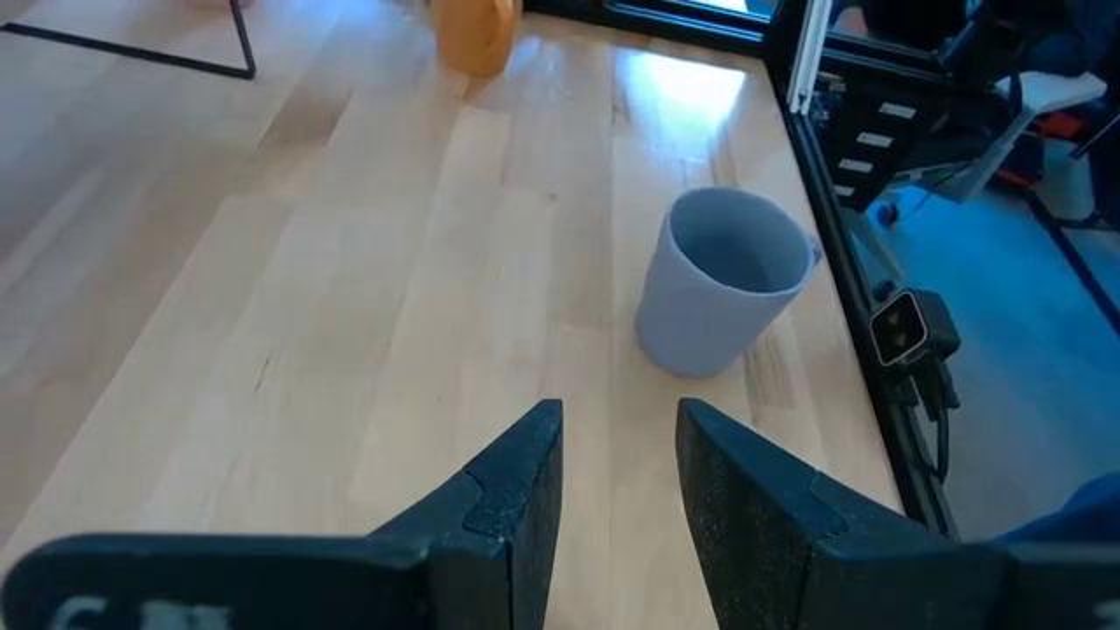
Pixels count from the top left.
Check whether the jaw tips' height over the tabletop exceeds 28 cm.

nope

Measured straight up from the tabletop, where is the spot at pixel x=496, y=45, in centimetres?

approximately 3.8 cm

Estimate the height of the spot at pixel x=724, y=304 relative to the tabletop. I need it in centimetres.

approximately 8.2 cm

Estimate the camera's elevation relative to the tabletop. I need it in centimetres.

approximately 30.9 cm

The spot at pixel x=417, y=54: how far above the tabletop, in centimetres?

approximately 0.0 cm

